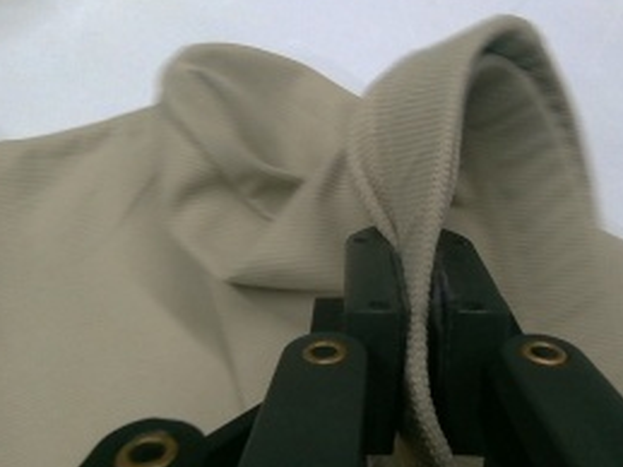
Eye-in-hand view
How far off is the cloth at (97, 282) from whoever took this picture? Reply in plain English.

The photo places the cloth at (97, 282) at a depth of 6.2 inches.

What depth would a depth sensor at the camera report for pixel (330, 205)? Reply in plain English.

The scene depth at pixel (330, 205) is 5.4 inches.

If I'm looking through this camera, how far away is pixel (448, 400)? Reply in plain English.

Pixel (448, 400) lies at roughly 3.1 inches from the camera.

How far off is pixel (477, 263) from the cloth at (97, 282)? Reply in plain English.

From the cloth at (97, 282) to pixel (477, 263) it is 4.5 inches.

